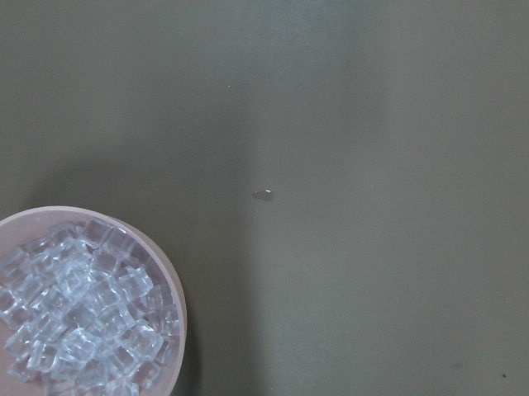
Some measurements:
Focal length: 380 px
Q: What is the distance between the camera and the ice located at (136, 284)?
A: approximately 0.34 m
Q: Would the ice located at (136, 284) make it through a 0.01 m-wide passage?
A: nope
